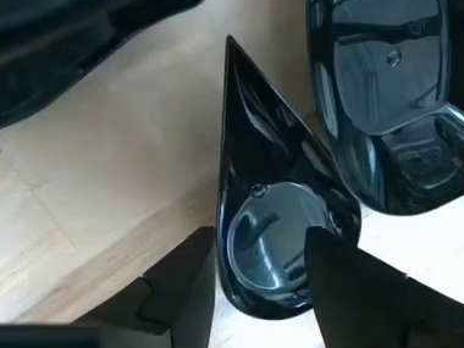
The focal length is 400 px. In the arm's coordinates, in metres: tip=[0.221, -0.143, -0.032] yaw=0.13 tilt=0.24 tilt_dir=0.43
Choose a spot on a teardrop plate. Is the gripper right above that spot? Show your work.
Teardrop plate: pixel (264, 226)
Spot straight below the gripper: (264, 247)
Error right in the picture ~ 0.000 m
Error up in the picture ~ 0.006 m
Picture right, in the arm's axes = (cos(yaw), sin(yaw)) = (cos(0.13), sin(0.13)) = (0.992, 0.130)
Picture up, in the arm's axes = (-sin(yaw), cos(yaw)) = (-0.130, 0.992)
Move = error right * picture right + error up * picture up = 0.000 * (0.992, 0.130) + 0.006 * (-0.130, 0.992) = (-0.001, 0.006) m
Goal = tip + move = (0.221, -0.143) + (-0.001, 0.006) = (0.220, -0.137) m
Length of the move = sqrt((-0.001)**2 + 0.006**2) = 0.006 m
Lined up (within 0.02 m)? 0.006 < 0.02, so yes
